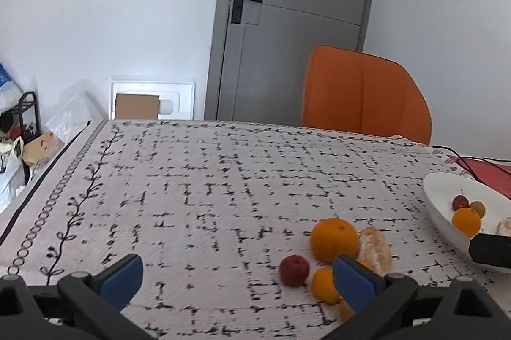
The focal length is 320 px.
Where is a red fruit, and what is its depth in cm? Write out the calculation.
Position in the image: (293, 271)
Edges: (278, 271), (310, 271)
Apparent size = 310 − 278 = 32 px
Actual size ≈ 2.4 cm
Depth = focal length × actual size / apparent size = 320 × 2.4 / 32 = 24.0 cm
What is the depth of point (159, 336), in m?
0.175
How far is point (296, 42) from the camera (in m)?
1.599
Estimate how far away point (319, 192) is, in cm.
35.1
